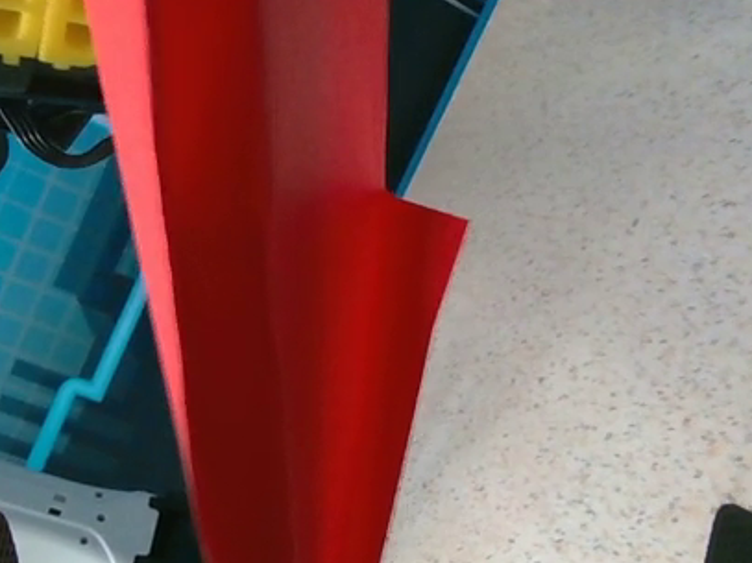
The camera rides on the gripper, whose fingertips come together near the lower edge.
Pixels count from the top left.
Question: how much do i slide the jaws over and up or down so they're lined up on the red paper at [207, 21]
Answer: 0.019m left, then 0.062m up

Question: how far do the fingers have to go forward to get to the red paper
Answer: 0.024m

